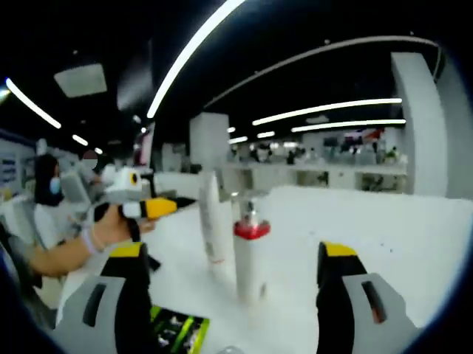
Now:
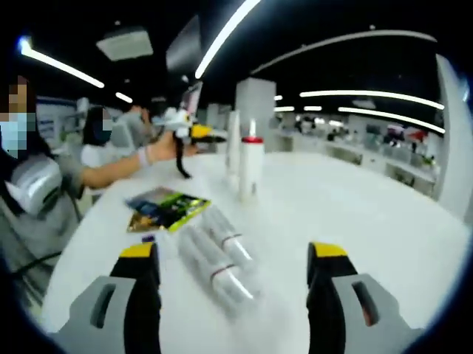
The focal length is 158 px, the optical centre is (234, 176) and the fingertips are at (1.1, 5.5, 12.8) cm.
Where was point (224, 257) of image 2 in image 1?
out of view
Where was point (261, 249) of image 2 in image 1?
out of view
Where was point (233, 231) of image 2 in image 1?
out of view
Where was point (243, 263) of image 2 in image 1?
out of view
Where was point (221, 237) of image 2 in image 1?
out of view
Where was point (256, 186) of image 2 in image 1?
[266, 286]
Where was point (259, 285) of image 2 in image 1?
out of view
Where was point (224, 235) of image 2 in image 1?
out of view
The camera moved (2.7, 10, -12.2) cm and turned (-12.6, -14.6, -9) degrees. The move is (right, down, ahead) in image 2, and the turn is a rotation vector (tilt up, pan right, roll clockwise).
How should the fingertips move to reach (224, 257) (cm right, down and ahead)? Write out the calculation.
Same point in image 1: out of view, so can't triangulate
Depth ≈ 14.5 cm
Right of the camera ≈ -1.0 cm
Down from the camera ≈ 8.3 cm
Offset = (right, down, depth) − fingertips = (-1.0, 8.3, 14.5) − (1.1, 5.5, 12.8) = (-2.1, 2.8, 1.7) cm
Would closing now pinch that exact spot? no
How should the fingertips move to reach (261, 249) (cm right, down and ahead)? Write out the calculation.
Same point in image 1: out of view, so can't triangulate
Depth ≈ 19.1 cm
Right of the camera ≈ 3.7 cm
Down from the camera ≈ 9.7 cm
Offset = (right, down, depth) − fingertips = (3.7, 9.7, 19.1) − (1.1, 5.5, 12.8) = (2.6, 4.2, 6.3) cm
Would closing now pinch that exact spot? no
